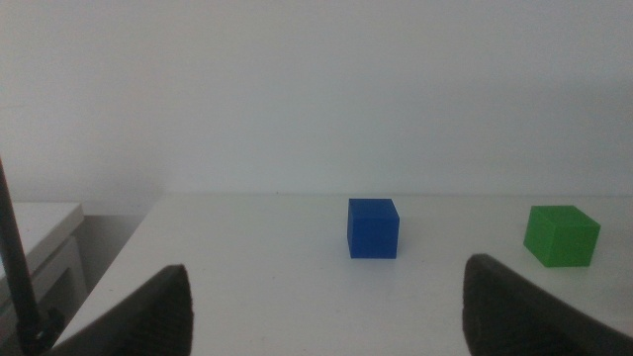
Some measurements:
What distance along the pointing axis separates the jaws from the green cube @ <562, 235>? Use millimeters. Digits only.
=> 311
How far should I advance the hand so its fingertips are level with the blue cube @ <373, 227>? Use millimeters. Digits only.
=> 329
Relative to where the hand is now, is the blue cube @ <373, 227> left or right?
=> right
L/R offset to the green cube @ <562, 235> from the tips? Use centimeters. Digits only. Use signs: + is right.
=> 25.3
